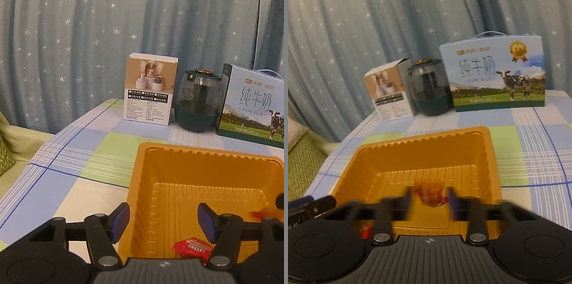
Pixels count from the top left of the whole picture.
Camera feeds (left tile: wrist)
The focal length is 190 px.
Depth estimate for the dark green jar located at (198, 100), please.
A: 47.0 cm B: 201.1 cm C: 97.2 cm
A
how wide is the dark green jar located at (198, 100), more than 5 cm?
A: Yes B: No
A
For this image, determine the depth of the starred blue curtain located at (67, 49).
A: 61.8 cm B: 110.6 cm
A
